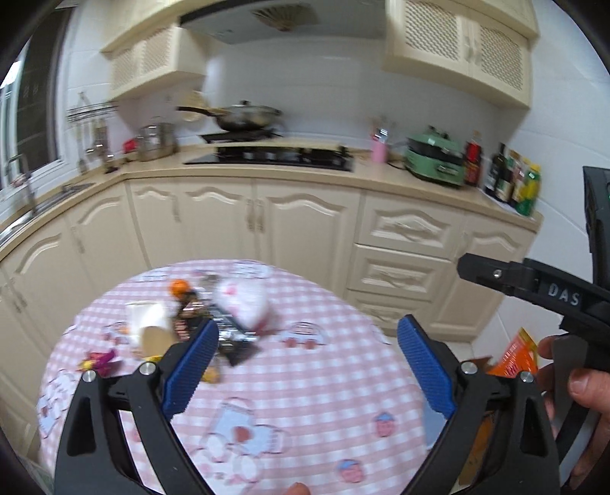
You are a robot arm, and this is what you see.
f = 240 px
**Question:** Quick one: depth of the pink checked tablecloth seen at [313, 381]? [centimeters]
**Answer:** 25.0 centimeters

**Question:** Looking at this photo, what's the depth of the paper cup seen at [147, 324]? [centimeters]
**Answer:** 23.0 centimeters

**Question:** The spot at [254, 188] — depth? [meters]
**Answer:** 0.855 meters

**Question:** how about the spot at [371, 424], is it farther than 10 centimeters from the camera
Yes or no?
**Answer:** Yes

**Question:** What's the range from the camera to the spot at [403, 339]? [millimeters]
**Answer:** 106 millimeters

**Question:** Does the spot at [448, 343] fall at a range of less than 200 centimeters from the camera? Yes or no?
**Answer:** Yes

